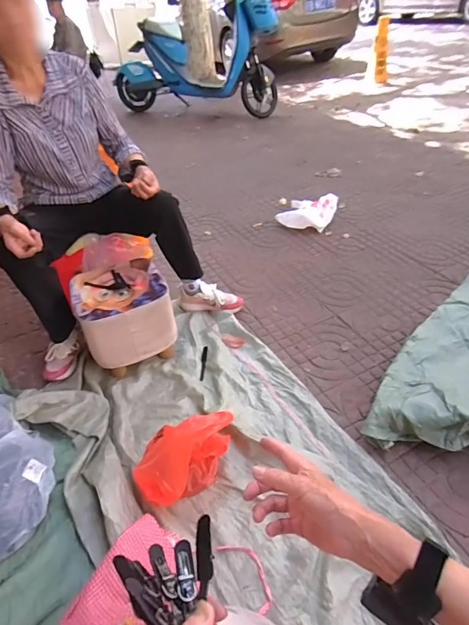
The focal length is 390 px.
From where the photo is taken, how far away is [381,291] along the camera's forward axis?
1.357 meters

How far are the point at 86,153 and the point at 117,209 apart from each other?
0.193 m

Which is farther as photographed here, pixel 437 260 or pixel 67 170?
pixel 437 260

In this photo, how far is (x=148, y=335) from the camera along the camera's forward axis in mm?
1074

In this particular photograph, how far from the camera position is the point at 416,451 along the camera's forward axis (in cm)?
91.1

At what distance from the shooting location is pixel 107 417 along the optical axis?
40.02 inches

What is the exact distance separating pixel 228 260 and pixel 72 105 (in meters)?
0.746

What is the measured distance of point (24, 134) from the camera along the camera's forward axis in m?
1.044

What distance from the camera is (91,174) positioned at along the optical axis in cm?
117.1

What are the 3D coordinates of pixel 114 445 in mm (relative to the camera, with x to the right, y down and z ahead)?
(-295, 327, 948)

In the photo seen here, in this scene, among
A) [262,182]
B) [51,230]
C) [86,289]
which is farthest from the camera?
[262,182]

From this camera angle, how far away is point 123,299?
3.443 feet

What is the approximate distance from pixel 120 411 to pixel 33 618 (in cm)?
44.5

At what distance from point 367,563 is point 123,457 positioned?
0.694m

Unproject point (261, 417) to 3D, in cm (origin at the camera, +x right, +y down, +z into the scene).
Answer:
(7.1, 27.6, 101.2)

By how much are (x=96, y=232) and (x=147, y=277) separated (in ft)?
0.995

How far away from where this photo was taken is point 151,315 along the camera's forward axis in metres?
1.040

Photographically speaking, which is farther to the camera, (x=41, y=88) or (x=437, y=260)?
(x=437, y=260)

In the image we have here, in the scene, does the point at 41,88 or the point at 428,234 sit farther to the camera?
the point at 428,234

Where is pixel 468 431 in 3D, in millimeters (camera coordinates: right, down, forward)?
(528, 268, 872)

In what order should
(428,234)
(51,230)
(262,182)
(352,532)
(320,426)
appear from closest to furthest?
(352,532) < (320,426) < (51,230) < (428,234) < (262,182)

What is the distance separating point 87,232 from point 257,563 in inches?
41.24

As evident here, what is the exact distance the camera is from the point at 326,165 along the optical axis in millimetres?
2147
